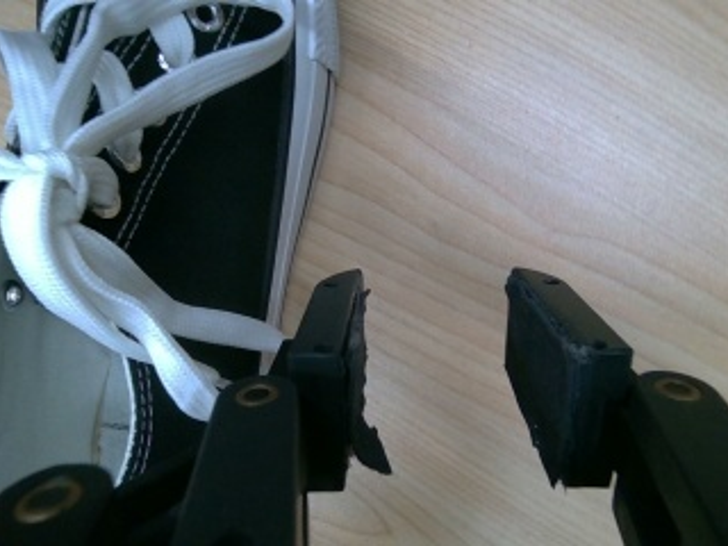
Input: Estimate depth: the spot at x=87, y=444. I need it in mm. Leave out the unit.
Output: 177
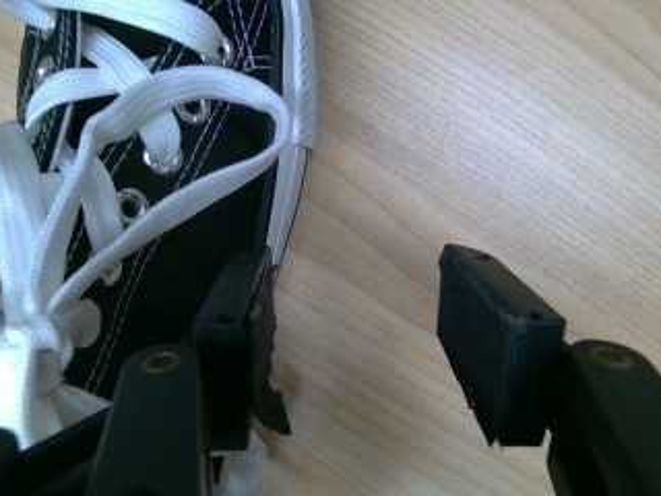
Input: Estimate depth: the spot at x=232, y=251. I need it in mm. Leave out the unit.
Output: 125
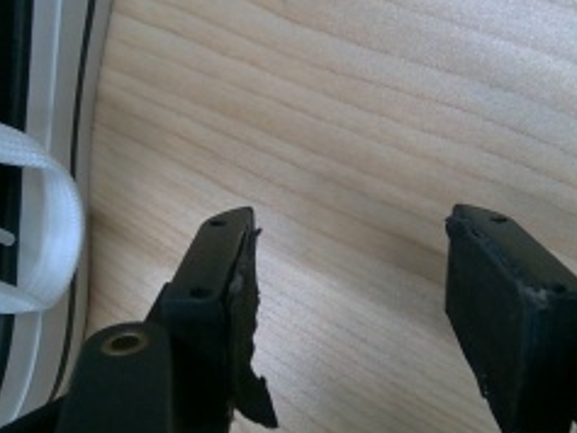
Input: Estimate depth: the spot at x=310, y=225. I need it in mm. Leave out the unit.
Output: 132
